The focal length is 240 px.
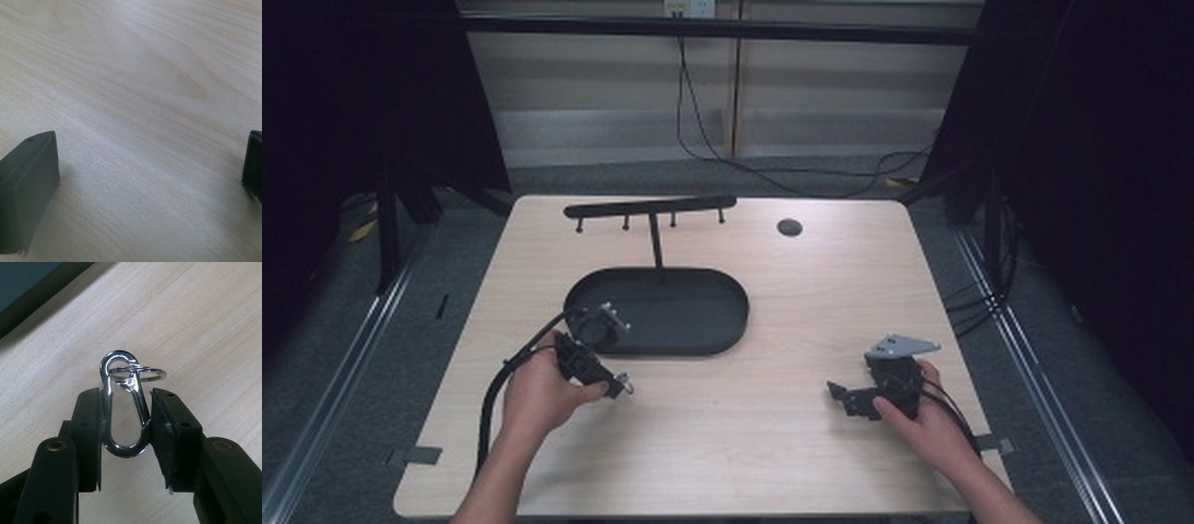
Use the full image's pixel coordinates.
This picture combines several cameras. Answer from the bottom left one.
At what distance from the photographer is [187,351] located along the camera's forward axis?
0.152 m

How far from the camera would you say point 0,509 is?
0.057 meters

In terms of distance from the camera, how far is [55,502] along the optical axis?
0.050 m

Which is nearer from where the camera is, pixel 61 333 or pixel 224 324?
pixel 61 333

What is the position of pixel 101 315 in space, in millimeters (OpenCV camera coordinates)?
(-17, -46, 139)

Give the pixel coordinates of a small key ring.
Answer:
[140,375]

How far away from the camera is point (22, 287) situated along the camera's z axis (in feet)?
0.423

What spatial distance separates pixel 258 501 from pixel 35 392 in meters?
0.117

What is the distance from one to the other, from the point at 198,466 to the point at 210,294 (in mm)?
115

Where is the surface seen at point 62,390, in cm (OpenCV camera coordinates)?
(-4.0, -0.2, 13.7)

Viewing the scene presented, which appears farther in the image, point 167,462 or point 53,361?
point 53,361

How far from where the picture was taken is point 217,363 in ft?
0.513

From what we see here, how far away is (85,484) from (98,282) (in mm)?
113

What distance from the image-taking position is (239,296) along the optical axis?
0.157 m

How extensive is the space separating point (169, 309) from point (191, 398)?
5.6 centimetres

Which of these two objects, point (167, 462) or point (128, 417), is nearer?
point (167, 462)

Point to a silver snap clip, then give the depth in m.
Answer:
(123, 420), 0.142 m

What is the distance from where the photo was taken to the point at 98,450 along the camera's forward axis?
7.9 centimetres

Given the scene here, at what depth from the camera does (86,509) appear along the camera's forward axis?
14.3 cm
